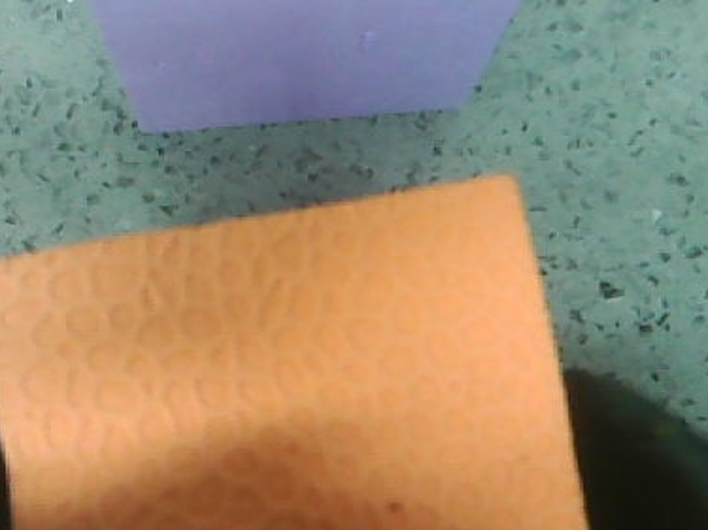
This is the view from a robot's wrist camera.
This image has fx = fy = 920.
As far as I can tell, the point at (571, 281) is 16.4 cm from the camera.
The segment joining the point at (438, 295) and the point at (36, 312) has a length of 4.0 cm.
Of the point at (74, 168) and the point at (36, 312), the one with the larger depth is the point at (74, 168).
